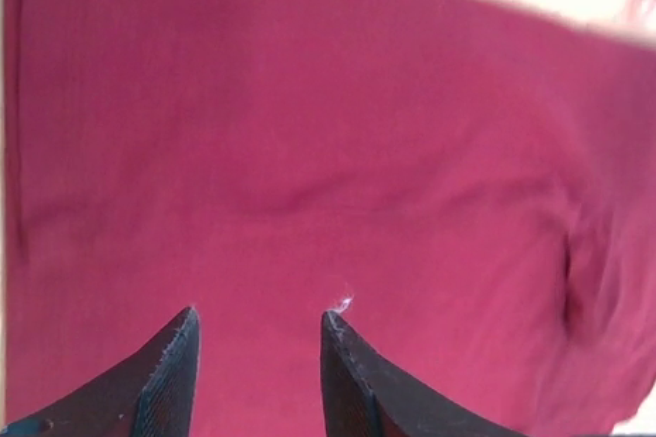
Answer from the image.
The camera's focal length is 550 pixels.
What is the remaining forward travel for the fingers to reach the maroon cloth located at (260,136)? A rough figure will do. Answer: about 14 cm
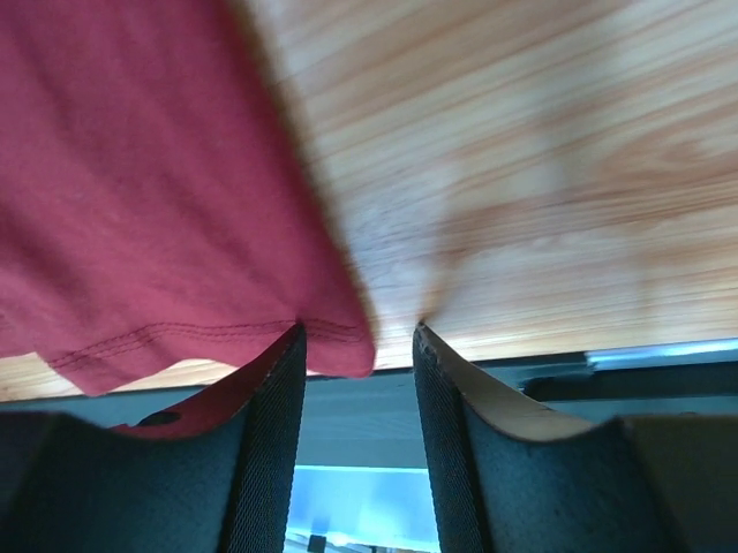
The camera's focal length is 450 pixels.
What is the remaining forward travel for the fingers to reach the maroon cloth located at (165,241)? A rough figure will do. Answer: about 1 cm
